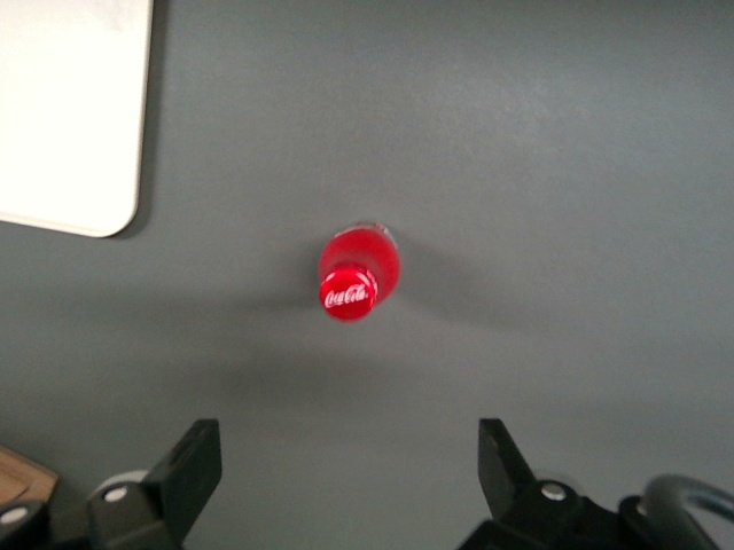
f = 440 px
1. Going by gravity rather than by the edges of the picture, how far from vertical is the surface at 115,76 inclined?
88°.
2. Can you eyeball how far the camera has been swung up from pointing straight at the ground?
10°.
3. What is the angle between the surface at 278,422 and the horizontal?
0°.
